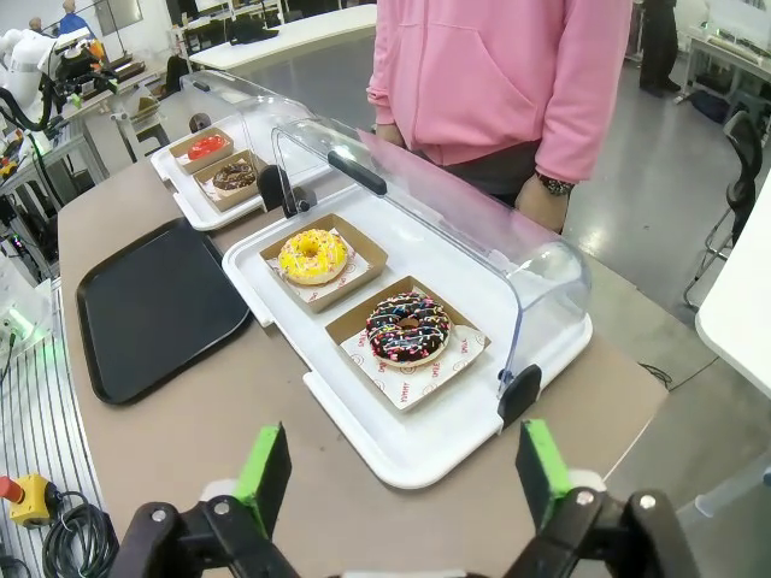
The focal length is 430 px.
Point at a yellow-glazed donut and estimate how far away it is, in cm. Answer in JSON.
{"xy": [315, 255], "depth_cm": 59.0}
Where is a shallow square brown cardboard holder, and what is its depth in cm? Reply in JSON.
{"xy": [357, 240], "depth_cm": 61.4}
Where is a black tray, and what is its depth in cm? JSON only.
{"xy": [159, 306], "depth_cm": 60.1}
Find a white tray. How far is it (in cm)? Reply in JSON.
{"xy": [411, 448], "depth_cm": 41.8}
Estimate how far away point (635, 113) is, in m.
2.727
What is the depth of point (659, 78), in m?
2.995
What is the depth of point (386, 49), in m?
0.747
